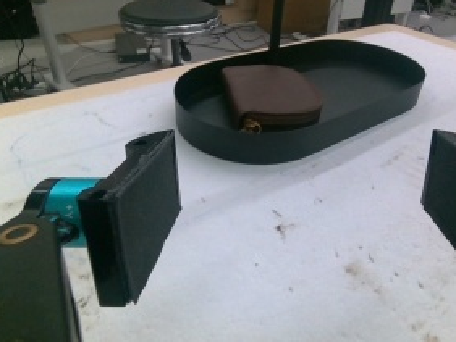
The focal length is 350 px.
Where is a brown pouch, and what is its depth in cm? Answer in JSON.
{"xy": [275, 99], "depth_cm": 30.7}
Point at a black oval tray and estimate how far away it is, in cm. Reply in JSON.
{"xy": [369, 79], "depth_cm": 44.5}
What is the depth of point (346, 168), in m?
0.284
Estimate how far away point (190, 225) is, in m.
0.221
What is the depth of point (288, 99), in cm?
31.0
